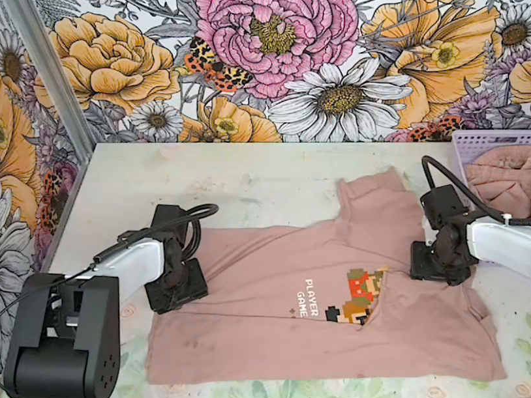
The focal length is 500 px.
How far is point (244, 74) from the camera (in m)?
1.119
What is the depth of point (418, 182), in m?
1.175
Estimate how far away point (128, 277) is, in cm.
60.1
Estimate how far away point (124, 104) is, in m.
1.177
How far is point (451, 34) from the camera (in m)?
1.040
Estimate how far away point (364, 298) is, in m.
0.973
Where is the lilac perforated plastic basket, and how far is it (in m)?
(467, 142), 1.180 m
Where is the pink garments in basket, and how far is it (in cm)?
(518, 180), 107.4 cm
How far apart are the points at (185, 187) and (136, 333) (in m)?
0.364
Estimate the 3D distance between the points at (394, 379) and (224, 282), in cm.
37.2
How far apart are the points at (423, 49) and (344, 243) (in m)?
0.451
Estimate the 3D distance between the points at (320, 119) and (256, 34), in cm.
27.3
